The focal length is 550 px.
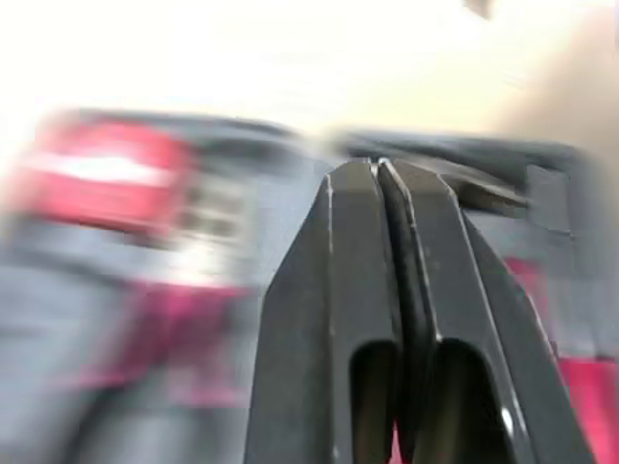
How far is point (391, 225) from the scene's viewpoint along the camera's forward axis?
0.073m

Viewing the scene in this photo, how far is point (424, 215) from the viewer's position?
70mm

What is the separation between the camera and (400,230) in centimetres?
7.1

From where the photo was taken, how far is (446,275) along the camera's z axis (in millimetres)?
63

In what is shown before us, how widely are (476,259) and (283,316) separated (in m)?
0.024

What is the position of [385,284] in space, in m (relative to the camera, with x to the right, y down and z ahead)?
(0.009, 0.006, 0.062)

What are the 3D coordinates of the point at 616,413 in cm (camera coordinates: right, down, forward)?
(10.8, 6.4, 18.8)

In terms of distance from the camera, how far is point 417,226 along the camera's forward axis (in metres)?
0.068

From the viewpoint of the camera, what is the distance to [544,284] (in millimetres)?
221

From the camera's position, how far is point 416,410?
0.064 metres

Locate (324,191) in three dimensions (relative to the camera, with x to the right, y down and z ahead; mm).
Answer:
(2, -6, 78)

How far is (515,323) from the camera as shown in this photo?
0.202ft

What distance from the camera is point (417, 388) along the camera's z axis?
0.062m
